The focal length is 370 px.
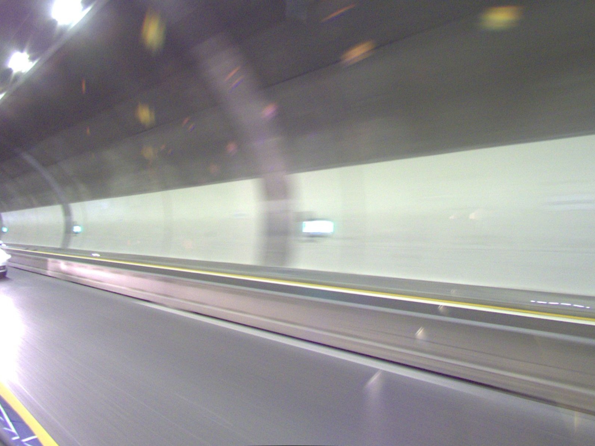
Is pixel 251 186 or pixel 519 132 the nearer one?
pixel 519 132

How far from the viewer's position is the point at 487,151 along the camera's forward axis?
26.7 ft

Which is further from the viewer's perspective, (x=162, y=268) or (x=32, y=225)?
(x=32, y=225)

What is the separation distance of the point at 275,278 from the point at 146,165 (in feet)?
32.2

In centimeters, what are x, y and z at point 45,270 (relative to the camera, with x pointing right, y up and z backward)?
(-794, -146, -1162)

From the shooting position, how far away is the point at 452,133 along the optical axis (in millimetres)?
8454

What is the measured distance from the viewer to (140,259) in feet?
53.1

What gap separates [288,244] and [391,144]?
457 cm

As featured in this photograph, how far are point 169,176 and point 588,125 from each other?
14.3 metres

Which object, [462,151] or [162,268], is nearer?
[462,151]

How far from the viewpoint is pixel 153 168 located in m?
16.6

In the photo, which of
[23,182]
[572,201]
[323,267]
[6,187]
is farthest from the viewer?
[6,187]

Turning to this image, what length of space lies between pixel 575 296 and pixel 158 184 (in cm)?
1553

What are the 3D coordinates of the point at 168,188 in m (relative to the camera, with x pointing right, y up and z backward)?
(-5.78, 1.51, -16.55)

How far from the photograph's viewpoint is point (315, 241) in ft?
37.4

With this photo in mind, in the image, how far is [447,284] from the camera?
847 centimetres

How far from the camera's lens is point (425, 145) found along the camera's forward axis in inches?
350

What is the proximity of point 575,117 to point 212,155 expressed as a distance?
10751mm

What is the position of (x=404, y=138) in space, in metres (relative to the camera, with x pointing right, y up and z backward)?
(2.63, 2.02, -9.19)

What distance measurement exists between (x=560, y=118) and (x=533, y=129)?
47 cm

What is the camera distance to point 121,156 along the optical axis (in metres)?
17.4

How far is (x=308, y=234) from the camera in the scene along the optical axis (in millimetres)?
11598

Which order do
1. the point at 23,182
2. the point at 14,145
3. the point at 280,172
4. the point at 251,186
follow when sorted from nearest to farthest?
the point at 280,172 < the point at 251,186 < the point at 14,145 < the point at 23,182
